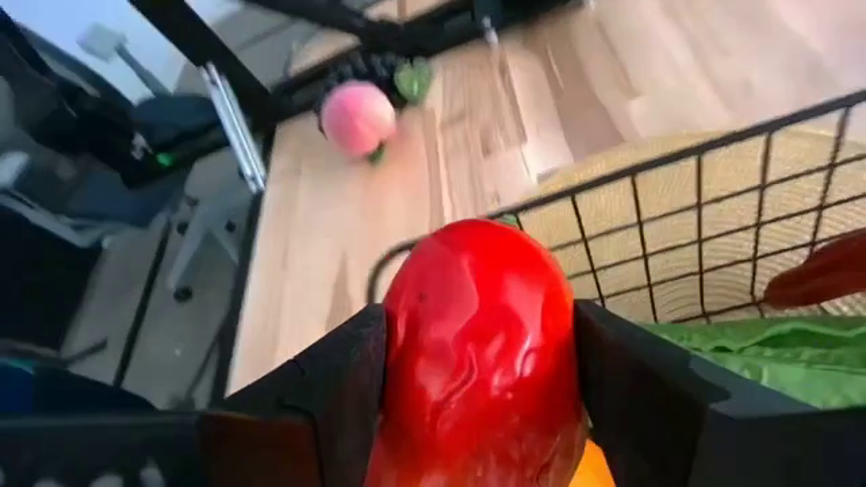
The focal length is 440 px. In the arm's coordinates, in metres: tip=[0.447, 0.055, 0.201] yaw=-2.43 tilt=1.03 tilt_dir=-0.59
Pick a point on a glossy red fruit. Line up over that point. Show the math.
Glossy red fruit: at (483, 345)
Going straight down, the gripper lands at: (484, 317)
Offset right in the image ≈ 0.005 m
Offset up in the image ≈ -0.014 m
Image right, in the arm's axes = (cos(yaw), sin(yaw)) = (cos(-2.43), sin(-2.43)) = (-0.757, -0.653)
Image up, in the arm's axes = (-sin(yaw), cos(yaw)) = (0.653, -0.757)
Move = offset right × image right + offset up × image up = 0.005 × (-0.757, -0.653) + (-0.014) × (0.653, -0.757) = (-0.013, 0.007) m
Goal = tip + move = (0.447, 0.055) + (-0.013, 0.007) = (0.434, 0.062) m
Distance to move = √((-0.013)² + 0.007²) = 0.015 m
Lined up to begin with (within 0.02 m)? 0.015 < 0.02, so yes
